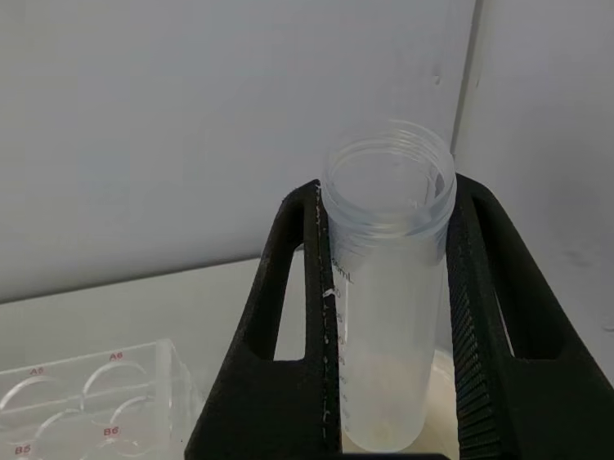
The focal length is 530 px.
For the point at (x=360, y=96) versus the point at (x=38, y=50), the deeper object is the point at (x=360, y=96).
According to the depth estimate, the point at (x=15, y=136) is 29.5 cm from the camera.
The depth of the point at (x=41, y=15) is 24.9 cm.
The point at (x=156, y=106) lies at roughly 29.6 cm from the camera.
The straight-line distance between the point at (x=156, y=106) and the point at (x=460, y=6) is 17.6 cm.
